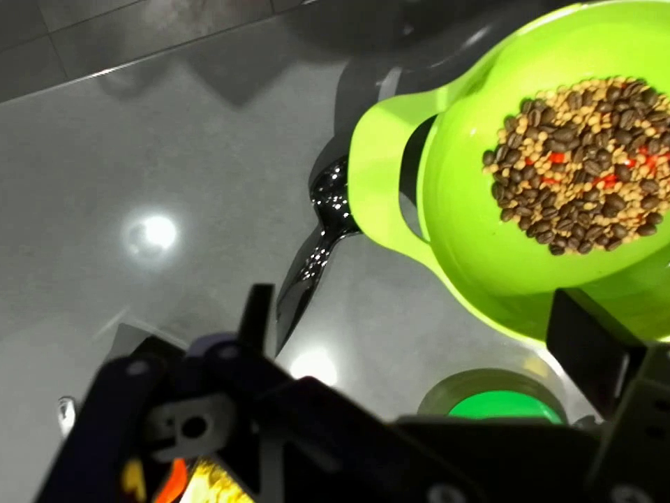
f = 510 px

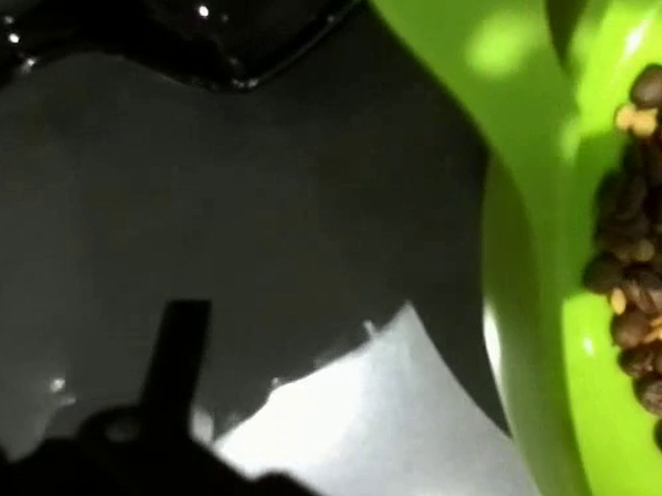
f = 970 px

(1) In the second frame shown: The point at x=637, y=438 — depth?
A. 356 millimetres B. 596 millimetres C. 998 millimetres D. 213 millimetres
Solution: D
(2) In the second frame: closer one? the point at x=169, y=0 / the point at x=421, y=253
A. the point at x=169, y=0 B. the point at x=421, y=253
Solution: A
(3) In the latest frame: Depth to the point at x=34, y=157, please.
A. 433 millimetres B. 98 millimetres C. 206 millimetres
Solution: C
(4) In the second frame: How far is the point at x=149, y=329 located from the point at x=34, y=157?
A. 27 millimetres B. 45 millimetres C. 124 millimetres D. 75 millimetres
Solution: B
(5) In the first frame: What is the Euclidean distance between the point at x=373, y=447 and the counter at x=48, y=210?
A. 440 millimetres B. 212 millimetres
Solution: A
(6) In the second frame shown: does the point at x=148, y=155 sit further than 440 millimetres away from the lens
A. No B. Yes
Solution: A
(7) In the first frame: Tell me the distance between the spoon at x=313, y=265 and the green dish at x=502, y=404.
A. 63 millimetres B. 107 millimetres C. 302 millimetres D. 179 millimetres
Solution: D
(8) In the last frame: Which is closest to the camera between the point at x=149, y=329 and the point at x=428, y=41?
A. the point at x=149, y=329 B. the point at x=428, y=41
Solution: B
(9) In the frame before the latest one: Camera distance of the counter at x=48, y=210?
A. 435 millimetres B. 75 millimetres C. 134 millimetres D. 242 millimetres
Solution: A
